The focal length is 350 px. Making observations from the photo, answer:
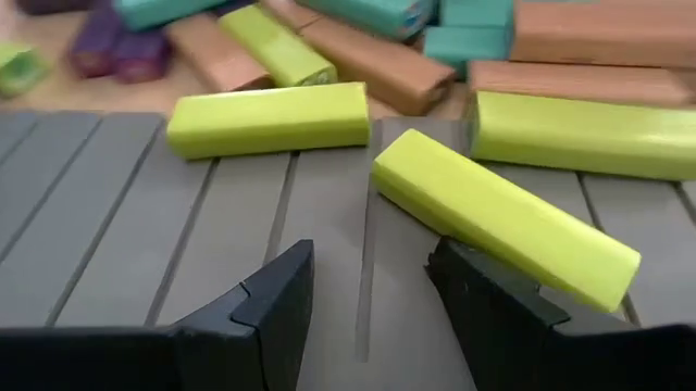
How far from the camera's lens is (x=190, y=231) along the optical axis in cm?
12.4

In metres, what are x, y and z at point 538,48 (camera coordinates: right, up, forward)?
(0.075, 0.058, 0.137)

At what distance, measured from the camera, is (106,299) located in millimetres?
112

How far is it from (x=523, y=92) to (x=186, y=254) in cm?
13.6

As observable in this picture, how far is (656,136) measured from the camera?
0.375 ft

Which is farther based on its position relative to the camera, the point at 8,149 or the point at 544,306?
the point at 8,149

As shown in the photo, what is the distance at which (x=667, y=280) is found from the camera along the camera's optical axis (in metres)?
0.103

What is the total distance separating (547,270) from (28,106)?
0.788ft

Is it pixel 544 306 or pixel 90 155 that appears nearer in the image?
pixel 544 306

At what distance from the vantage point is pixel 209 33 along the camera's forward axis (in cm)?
18.3

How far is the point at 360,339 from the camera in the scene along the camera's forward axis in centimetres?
10.0

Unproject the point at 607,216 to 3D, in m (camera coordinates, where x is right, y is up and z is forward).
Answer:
(0.087, -0.007, 0.117)

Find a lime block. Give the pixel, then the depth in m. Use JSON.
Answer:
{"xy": [506, 217], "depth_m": 0.097}

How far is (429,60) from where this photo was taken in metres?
0.157

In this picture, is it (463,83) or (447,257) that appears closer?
(447,257)

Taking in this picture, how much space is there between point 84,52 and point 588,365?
0.778ft

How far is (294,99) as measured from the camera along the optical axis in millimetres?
138

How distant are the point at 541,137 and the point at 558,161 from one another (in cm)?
1.2
